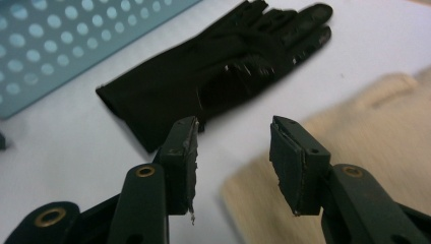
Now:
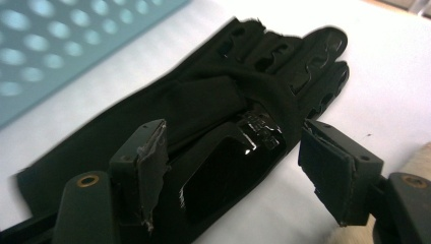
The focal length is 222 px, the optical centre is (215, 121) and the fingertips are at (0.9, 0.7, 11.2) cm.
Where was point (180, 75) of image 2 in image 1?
[204, 37]
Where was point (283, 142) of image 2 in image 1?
[272, 75]
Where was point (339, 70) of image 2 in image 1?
[322, 31]
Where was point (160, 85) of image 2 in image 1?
[190, 43]
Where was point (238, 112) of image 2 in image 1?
[241, 54]
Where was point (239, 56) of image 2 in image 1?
[246, 23]
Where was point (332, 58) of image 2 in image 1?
[318, 23]
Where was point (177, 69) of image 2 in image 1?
[202, 33]
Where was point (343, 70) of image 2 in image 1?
[325, 31]
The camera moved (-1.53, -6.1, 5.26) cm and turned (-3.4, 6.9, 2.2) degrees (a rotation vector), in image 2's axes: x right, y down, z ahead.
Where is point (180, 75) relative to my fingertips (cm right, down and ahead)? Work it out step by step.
In image 1: (204, 37)
Lens distortion: small
With the camera's turn undone = (204, 37) rotated by (3.4, -6.9, -2.2) degrees = (173, 21)
Shift in y = 21 − 75 = -54 px
Pixels from centre = 21 − 121 = -100 px
Depth = (focal length × move down − pixels from centre × move ahead) / shift = (222 × (-6.1) − (-100) × 5.26) / (-54) = (-1354.2 − (-526)) / (-54) = -828.2 / (-54) = 15.3 cm
Right of the camera = (x − centre x) × depth / focal length = (180 − 215) × 15.3 / 222 = -2.4 cm
Down from the camera = (y − centre y) × depth / focal length = (75 − 121) × 15.3 / 222 = -3.2 cm
From the fingertips = (right, down, depth) − fingertips = (-2.4, -3.2, 15.3) − (0.9, 0.7, 11.2) = (-3.3, -3.9, 4.1) cm
Would closing now pinch that exact spot? no
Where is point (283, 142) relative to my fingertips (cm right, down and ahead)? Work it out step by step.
In image 1: (272, 75)
Lens distortion: small
With the camera's turn undone = (272, 75) rotated by (3.4, -6.9, -2.2) degrees = (243, 61)
Shift in y = 61 − 142 = -81 px
Pixels from centre = 61 − 121 = -60 px
Depth = (focal length × move down − pixels from centre × move ahead) / shift = (222 × (-6.1) − (-60) × 5.26) / (-81) = (-1354.2 − (-315.6)) / (-81) = -1038.6 / (-81) = 12.8 cm
Right of the camera = (x − centre x) × depth / focal length = (283 − 215) × 12.8 / 222 = 3.9 cm
Down from the camera = (y − centre y) × depth / focal length = (142 − 121) × 12.8 / 222 = 1.2 cm
From the fingertips = (right, down, depth) − fingertips = (3.9, 1.2, 12.8) − (0.9, 0.7, 11.2) = (3.0, 0.5, 1.6) cm
Would closing now pinch that exact spot? maybe
